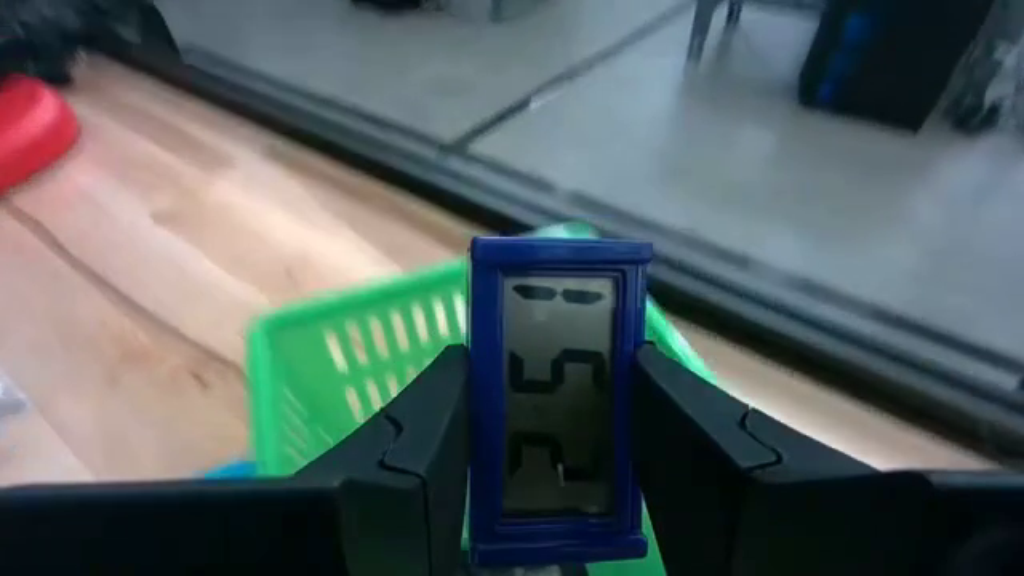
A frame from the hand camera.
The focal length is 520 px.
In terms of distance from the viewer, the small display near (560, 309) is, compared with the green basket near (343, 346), closer.
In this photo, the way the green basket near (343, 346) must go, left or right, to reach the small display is right.
